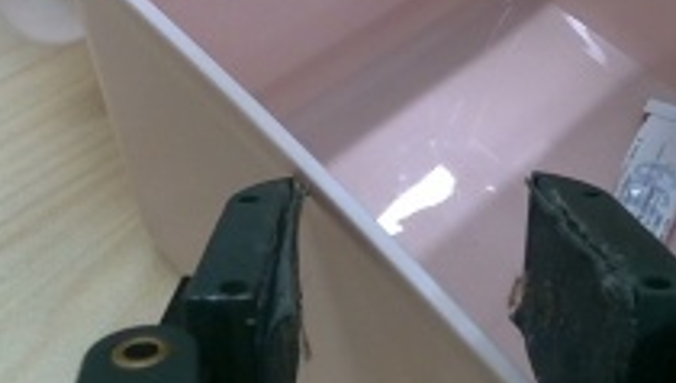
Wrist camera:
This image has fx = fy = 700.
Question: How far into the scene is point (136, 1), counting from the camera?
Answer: ~0.111m

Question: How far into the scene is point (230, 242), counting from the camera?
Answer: ~0.082m

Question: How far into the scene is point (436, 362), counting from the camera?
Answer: ~0.095m

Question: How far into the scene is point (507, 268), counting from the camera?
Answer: ~0.234m

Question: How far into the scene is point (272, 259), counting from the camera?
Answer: ~0.080m

